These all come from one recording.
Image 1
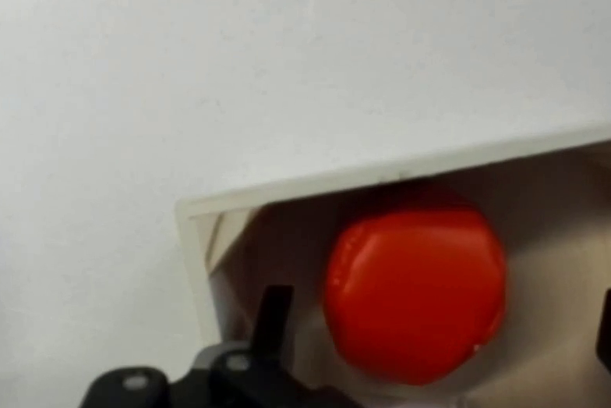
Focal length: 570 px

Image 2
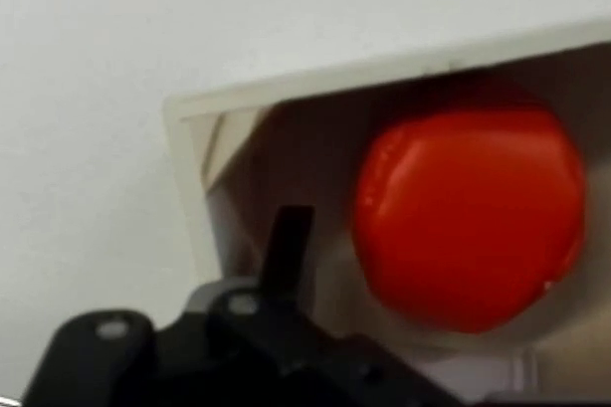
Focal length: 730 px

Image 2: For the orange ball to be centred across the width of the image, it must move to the left.
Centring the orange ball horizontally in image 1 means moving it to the left.
